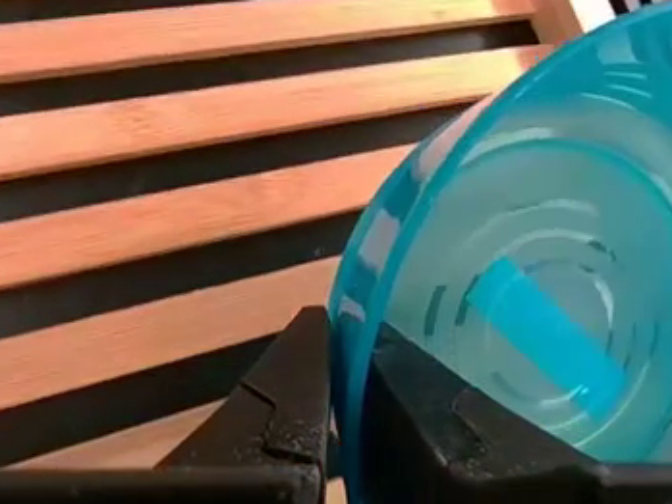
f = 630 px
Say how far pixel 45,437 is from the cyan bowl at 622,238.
0.126 m
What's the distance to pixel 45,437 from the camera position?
0.124 m
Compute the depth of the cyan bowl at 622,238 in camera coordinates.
0.137 m
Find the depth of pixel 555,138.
0.126 m
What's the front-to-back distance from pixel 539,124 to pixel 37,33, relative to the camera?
0.021 m
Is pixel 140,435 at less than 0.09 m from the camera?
no
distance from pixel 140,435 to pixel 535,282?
0.088 m
